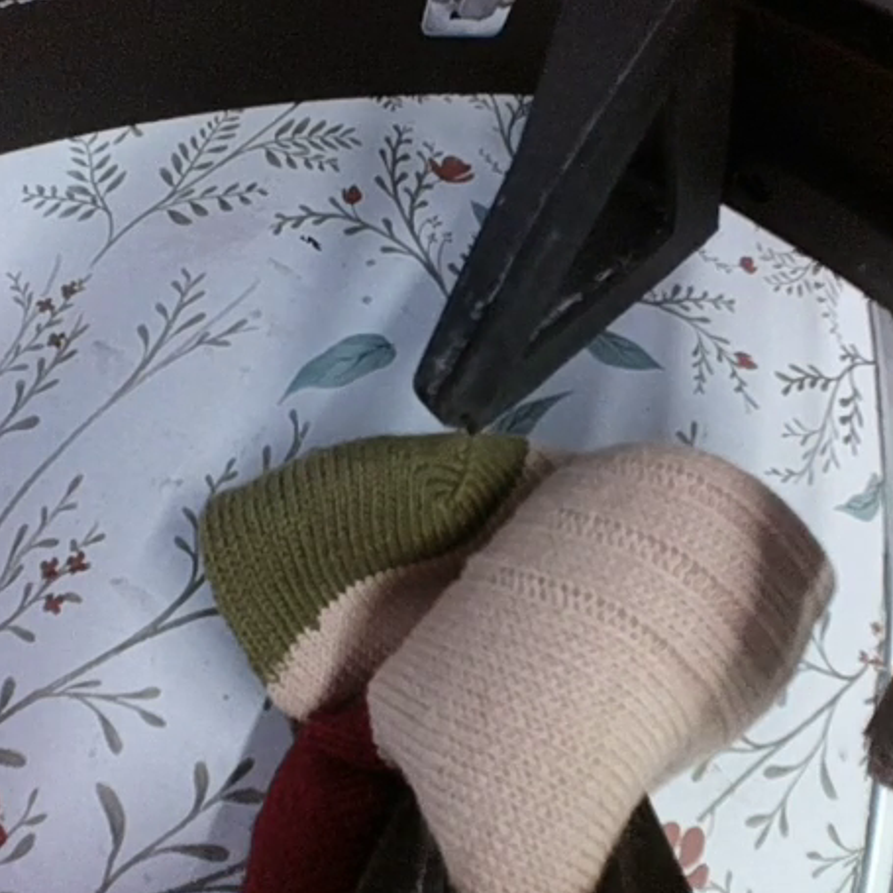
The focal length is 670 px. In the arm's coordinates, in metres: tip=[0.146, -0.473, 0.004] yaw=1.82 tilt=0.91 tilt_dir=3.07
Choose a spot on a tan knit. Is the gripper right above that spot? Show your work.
Tan knit: at (636, 615)
Where the gripper would land: (480, 786)
Error right in the image ≈ 0.001 m
Error up in the image ≈ 0.024 m
Image right, in the arm's axes = (cos(yaw), sin(yaw)) = (cos(1.82), sin(1.82)) = (-0.247, 0.969)
Image up, in the arm's axes = (-sin(yaw), cos(yaw)) = (-0.969, -0.247)
Move = error right × image right + error up × image up = 0.001 × (-0.247, 0.969) + 0.024 × (-0.969, -0.247) = (-0.024, -0.005) m
New position = tip + move = (0.146, -0.473) + (-0.024, -0.005) = (0.122, -0.478) m
Distance to move = √((-0.024)² + (-0.005)²) = 0.025 m
Lined up (within 0.02 m)? 0.025 ≥ 0.02, so no
